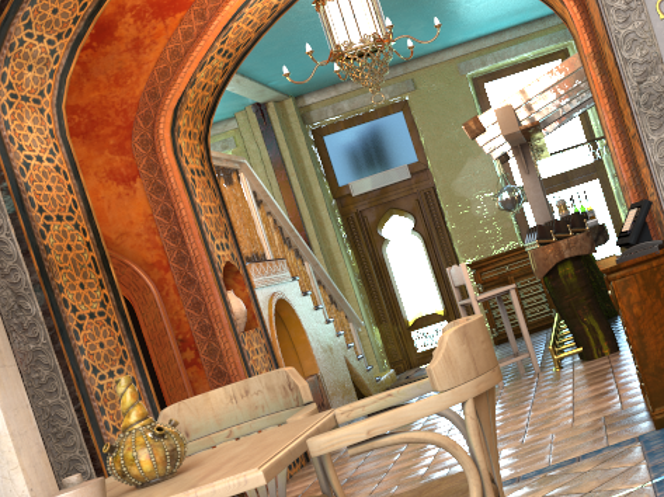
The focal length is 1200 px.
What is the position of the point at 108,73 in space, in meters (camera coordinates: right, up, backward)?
(-1.81, 1.47, -10.85)

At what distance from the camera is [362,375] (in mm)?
15239

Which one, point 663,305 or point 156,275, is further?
point 156,275

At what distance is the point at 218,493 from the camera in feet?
10.8

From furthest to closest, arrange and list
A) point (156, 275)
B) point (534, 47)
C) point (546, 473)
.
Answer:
point (534, 47), point (156, 275), point (546, 473)

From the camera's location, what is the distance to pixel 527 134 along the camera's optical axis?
11.6 metres

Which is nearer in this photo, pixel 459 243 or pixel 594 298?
pixel 594 298

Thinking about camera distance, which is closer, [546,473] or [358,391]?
[546,473]

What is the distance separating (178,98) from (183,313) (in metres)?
1.83

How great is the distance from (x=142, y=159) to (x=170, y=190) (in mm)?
367

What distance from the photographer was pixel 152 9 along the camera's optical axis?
35.3ft

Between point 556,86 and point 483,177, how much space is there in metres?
5.43

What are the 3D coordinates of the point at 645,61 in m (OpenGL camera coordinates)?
(1.78, 1.09, -6.75)

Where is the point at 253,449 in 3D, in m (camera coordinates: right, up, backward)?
(-0.21, -0.61, -3.80)

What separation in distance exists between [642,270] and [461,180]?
1114cm

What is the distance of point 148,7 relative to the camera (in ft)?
35.3

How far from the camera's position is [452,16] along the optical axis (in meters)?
15.8

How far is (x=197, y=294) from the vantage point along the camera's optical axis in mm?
10713

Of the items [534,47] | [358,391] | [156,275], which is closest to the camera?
[156,275]

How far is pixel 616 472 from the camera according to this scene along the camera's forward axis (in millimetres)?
6250

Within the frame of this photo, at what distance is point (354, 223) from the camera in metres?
18.5

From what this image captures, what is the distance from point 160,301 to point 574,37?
4.30m

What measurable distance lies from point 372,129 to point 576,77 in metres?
6.20
